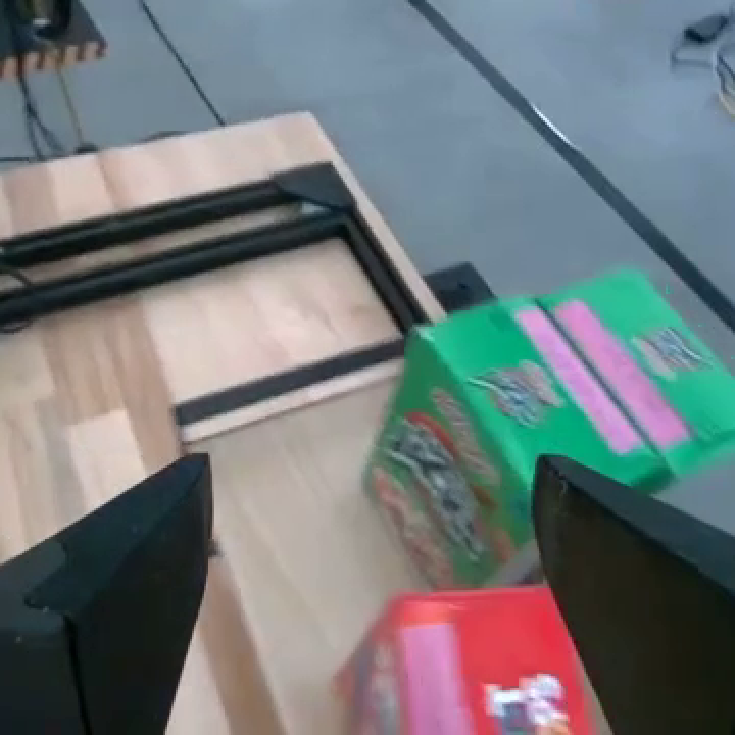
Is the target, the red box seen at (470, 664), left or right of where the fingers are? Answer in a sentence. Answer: In the photo, the red box seen at (470, 664) is found to the right of the gripper.
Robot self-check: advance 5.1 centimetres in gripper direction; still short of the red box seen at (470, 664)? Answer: No
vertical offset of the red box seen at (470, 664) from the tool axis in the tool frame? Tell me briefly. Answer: Move the gripper 6.3 centimetres down.
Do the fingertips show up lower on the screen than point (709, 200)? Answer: Yes.
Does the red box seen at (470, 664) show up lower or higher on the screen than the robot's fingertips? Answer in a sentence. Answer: The red box seen at (470, 664) is lower in the image.
